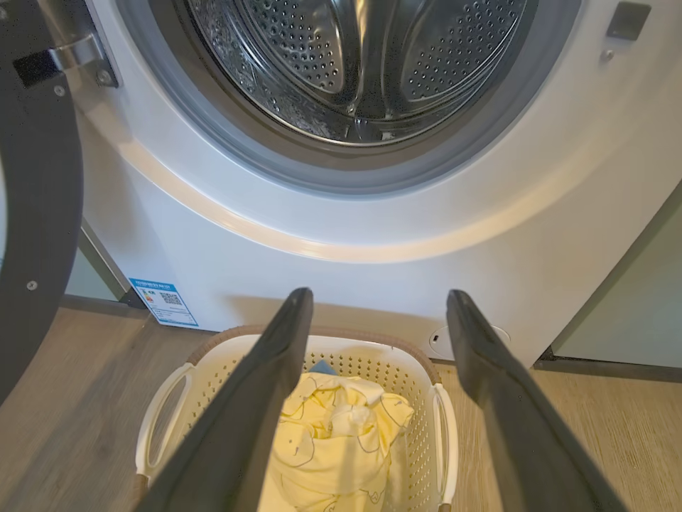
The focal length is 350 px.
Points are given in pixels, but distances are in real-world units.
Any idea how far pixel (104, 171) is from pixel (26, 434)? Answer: 42.7 cm.
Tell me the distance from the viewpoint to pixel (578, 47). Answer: 21.7 cm.
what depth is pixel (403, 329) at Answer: 48.1 cm.
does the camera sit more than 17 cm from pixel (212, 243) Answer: Yes.
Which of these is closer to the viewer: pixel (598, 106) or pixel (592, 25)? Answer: Pixel (592, 25).
